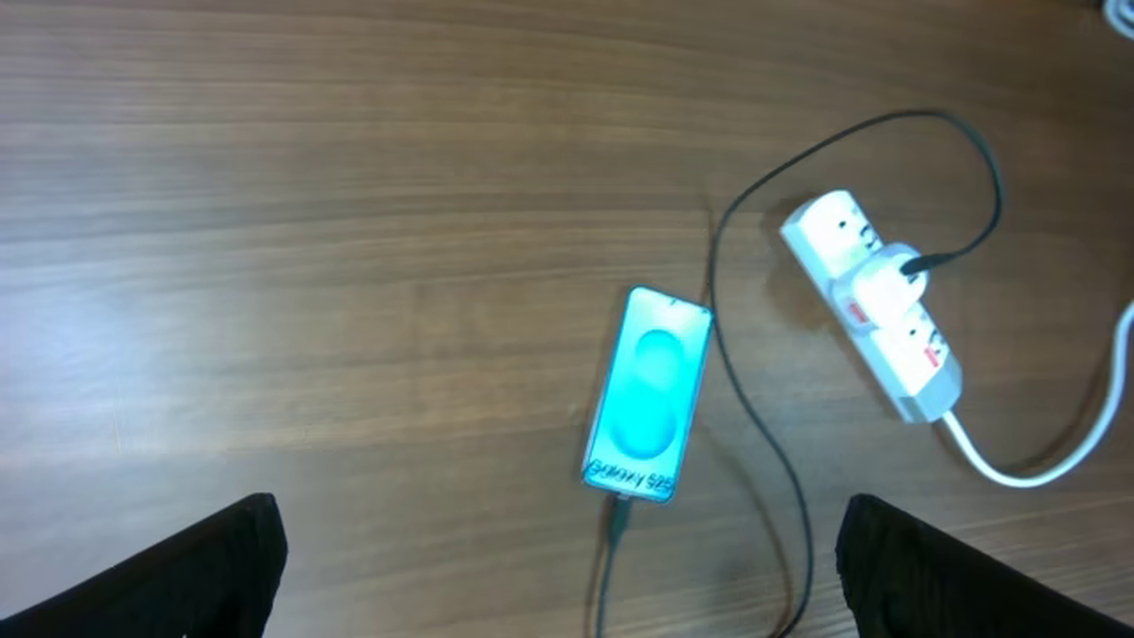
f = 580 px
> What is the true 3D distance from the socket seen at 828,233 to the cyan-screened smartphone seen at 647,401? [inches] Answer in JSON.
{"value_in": 7.9}
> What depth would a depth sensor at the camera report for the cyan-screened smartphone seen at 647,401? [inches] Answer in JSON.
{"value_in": 16.3}
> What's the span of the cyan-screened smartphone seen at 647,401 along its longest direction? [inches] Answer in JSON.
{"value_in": 5.7}
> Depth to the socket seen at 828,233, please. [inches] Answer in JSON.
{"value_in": 17.8}
